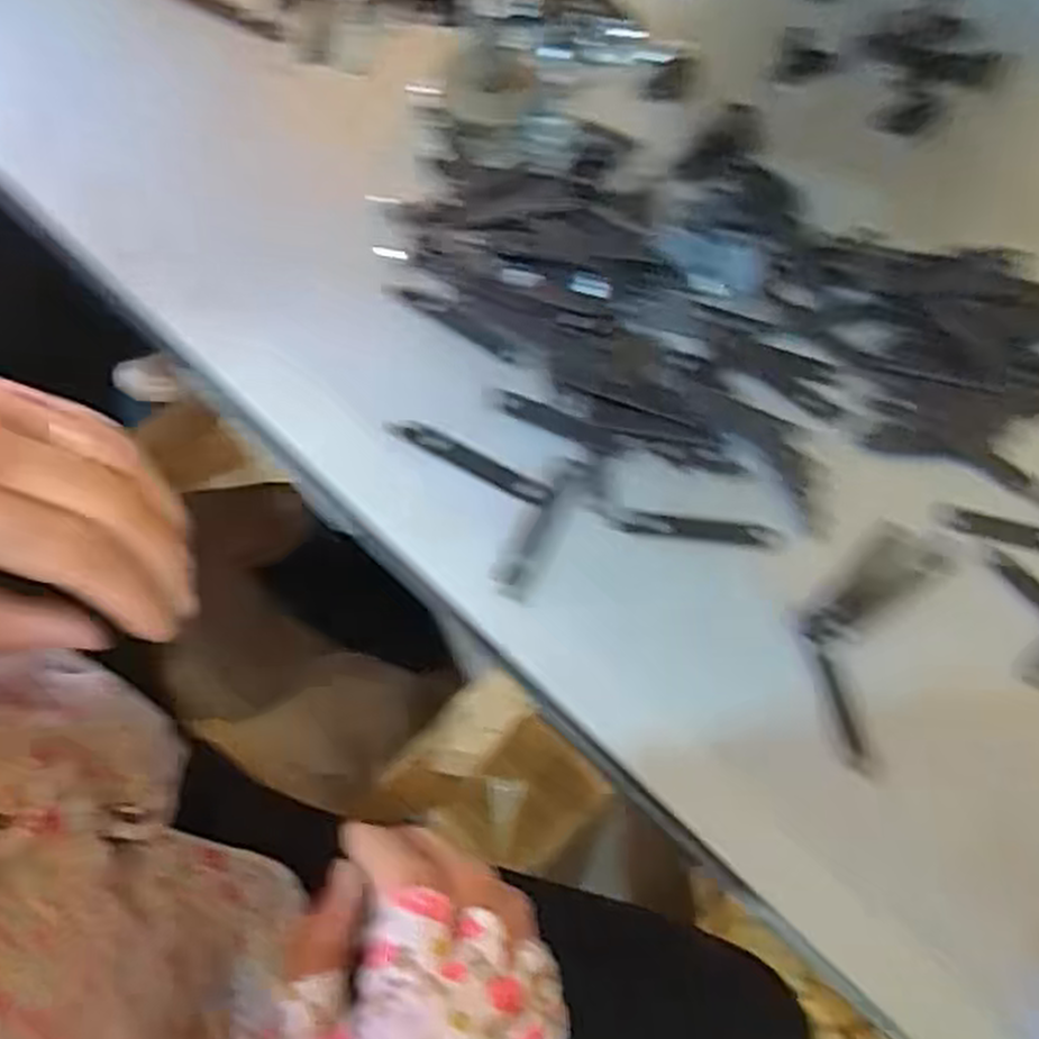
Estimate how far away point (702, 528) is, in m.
0.30
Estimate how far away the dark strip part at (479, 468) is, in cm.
30.6
